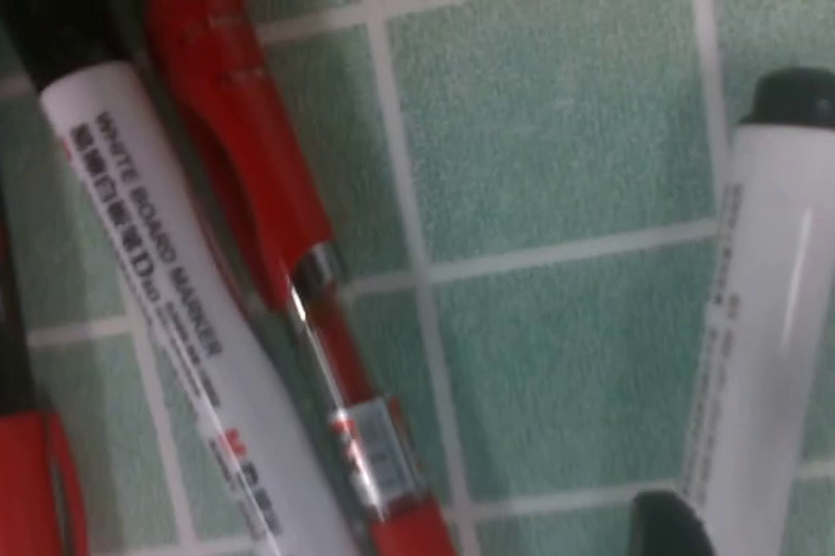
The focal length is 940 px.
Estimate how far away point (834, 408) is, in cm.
15.1
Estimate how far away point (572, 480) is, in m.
0.158
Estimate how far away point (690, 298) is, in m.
0.150
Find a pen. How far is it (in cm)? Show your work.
Position in the image: (92, 94)
Edge pixels: (182, 386), (261, 349)
Apparent span = √((261 − 182)² + (386 − 349)²) = 87 px
Real span ≈ 1.3 cm
Distance = focal length × real span / apparent span = 940 × 1.3 / 87 = 14.0 cm
